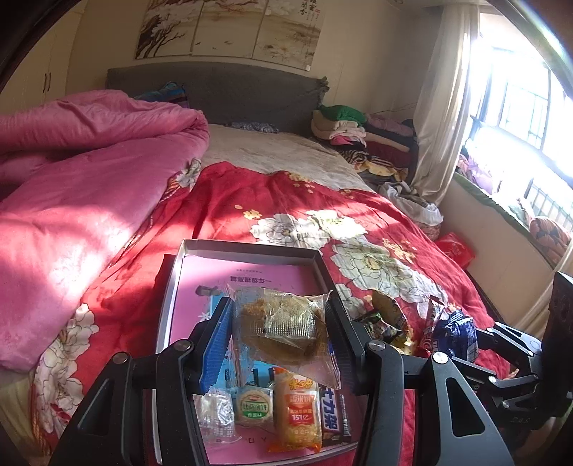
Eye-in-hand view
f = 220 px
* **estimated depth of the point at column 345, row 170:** 106 cm.
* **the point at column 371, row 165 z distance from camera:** 161 cm.
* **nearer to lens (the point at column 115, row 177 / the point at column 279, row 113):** The point at column 115, row 177.
